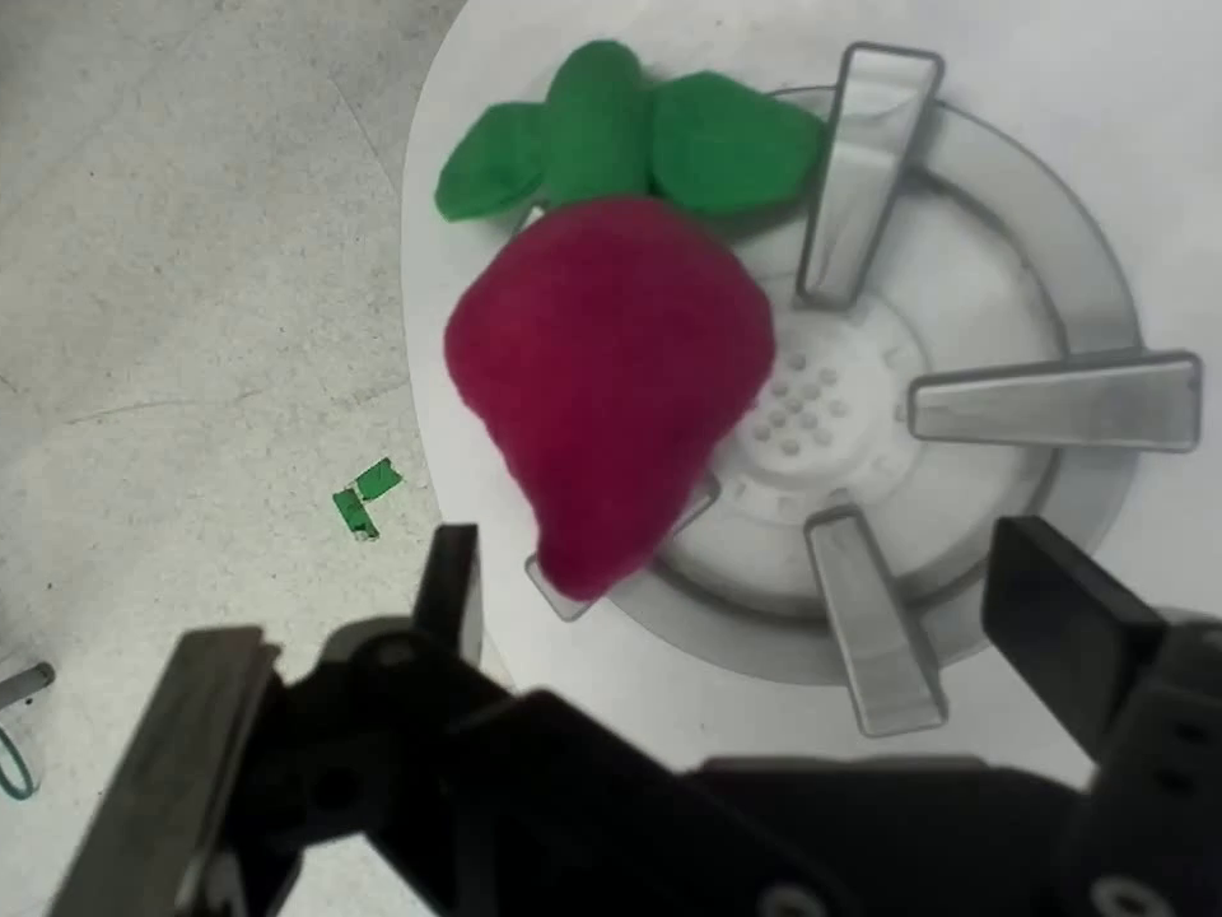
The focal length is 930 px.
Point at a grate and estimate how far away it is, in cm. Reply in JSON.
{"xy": [1057, 401], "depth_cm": 17.5}
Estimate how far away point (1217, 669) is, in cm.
11.1
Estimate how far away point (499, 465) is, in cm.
24.5
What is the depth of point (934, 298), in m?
0.188
